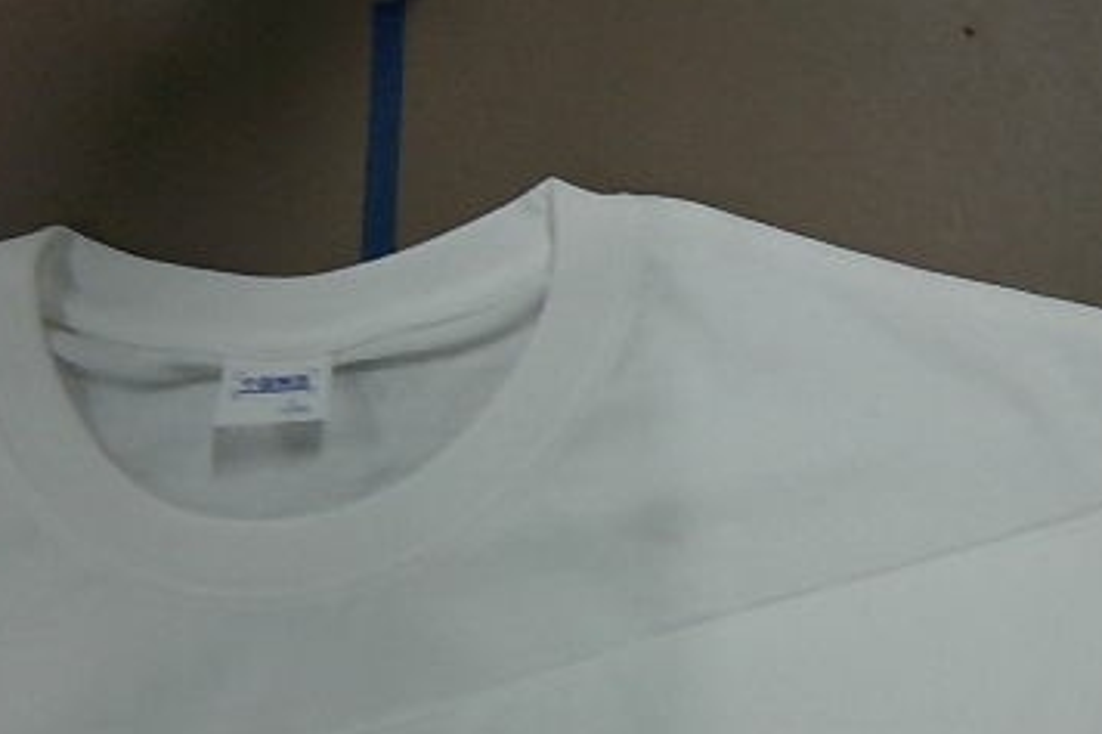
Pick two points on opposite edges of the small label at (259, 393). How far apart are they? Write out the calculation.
Actual size ≈ 3.1 cm
Edges: (221, 393), (326, 393)
Apparent size = 326 − 221 = 105 px
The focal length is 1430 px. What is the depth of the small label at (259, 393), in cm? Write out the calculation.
Depth = focal length × actual size ÷ apparent size = 1430 × 3.1 ÷ 105 = 42.2 cm
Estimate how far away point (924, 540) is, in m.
0.40
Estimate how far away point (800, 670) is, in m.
0.39
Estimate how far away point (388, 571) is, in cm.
39.9
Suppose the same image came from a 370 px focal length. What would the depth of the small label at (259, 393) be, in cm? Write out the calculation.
Depth = focal length × actual size ÷ apparent size = 370 × 3.1 ÷ 105 = 10.9 cm
